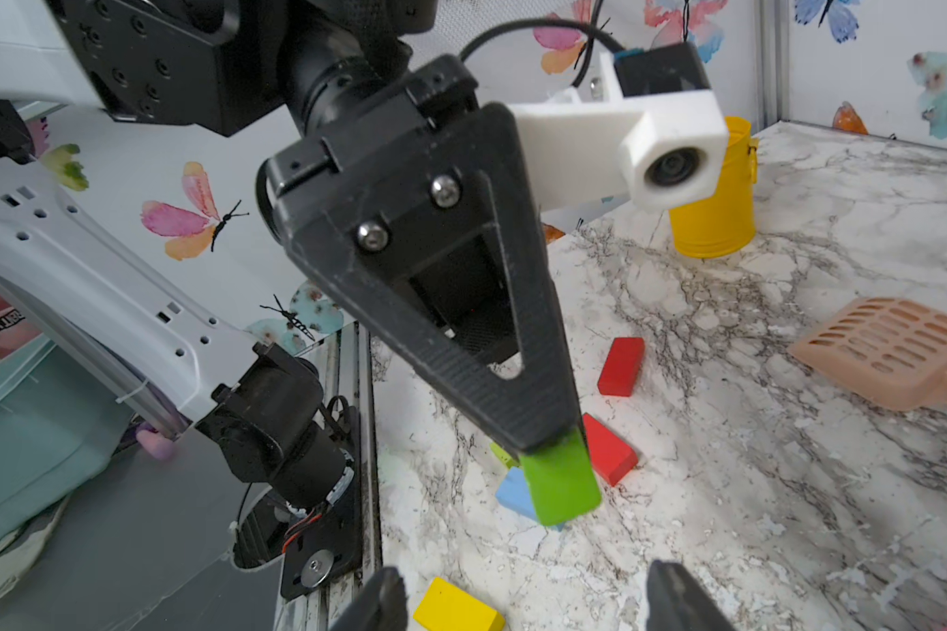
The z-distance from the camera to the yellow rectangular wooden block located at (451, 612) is 0.32m.
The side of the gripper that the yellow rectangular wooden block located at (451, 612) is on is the left.
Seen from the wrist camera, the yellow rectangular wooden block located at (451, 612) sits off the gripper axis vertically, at 0.22m down.
